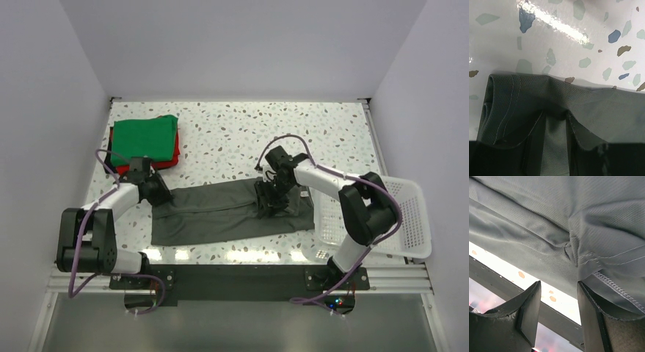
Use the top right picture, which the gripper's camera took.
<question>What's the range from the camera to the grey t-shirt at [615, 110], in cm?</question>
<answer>19.2 cm</answer>
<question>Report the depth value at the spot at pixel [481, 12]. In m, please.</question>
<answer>0.098 m</answer>
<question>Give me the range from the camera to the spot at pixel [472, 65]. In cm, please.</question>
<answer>11.0 cm</answer>
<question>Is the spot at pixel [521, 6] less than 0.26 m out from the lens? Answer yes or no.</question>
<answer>Yes</answer>
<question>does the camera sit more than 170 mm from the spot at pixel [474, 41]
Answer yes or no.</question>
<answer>No</answer>
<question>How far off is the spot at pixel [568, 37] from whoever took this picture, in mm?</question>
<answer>127 mm</answer>
